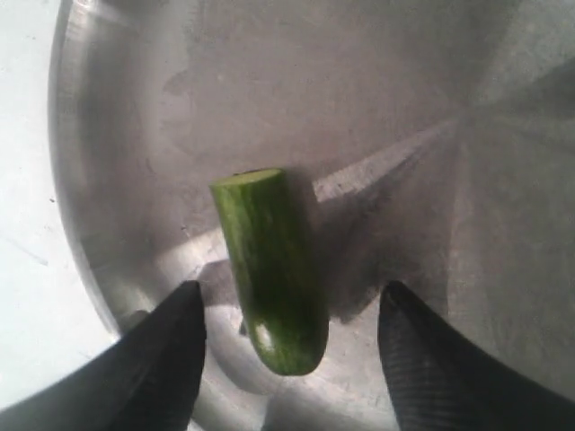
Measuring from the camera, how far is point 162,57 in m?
0.149

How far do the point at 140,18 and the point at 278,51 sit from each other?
0.046 meters

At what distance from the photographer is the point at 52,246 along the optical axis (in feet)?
0.515

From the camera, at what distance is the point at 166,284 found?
0.149 metres

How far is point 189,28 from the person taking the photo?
150mm

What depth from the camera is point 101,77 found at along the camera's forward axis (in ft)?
0.477

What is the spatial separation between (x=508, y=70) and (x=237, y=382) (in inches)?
5.23

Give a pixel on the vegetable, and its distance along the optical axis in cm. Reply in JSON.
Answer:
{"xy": [274, 270], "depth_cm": 12.2}

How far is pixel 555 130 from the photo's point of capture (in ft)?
0.459

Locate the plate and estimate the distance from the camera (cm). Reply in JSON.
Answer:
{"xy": [404, 135], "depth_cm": 14.4}

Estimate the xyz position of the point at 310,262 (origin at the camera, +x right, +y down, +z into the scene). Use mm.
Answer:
(7, 20, 130)

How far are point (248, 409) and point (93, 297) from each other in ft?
0.213

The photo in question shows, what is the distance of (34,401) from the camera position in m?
0.066

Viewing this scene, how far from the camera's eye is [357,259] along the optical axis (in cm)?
14.4

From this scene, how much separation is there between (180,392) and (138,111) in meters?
0.092

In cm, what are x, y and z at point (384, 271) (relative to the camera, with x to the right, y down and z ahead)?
(3.2, 2.4, 14.3)
